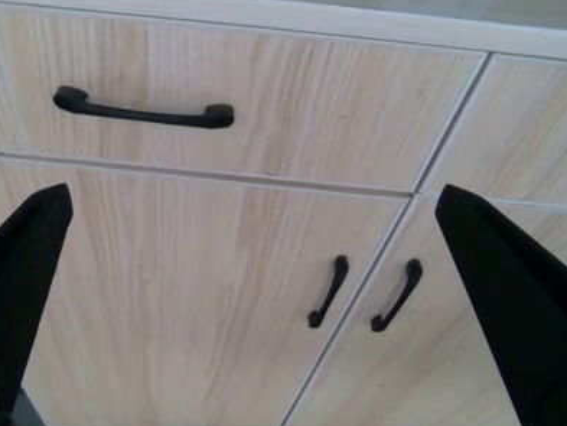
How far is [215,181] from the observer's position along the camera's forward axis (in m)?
0.376

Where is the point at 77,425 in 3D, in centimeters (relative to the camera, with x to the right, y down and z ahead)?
(-37.8, 39.1, 86.4)

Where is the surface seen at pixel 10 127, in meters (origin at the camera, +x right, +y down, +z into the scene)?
(-0.192, -0.060, 0.328)

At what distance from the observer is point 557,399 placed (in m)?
0.089

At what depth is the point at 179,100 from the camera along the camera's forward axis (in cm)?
31.6

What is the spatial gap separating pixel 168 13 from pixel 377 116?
14.9 cm

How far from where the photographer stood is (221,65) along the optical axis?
0.297 meters

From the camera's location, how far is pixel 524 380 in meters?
0.098

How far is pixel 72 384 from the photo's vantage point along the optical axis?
0.707m

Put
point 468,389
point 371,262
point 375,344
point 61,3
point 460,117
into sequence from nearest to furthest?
point 61,3
point 460,117
point 371,262
point 375,344
point 468,389

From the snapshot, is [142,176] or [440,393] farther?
[440,393]

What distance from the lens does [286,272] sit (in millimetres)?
475

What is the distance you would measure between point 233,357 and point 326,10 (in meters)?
0.466

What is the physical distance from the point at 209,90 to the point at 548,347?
10.18 inches

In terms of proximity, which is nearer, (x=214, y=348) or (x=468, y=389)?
(x=214, y=348)

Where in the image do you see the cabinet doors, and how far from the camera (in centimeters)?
[196,309], 53.0 centimeters

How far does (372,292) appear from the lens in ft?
1.668

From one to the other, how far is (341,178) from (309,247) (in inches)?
3.56
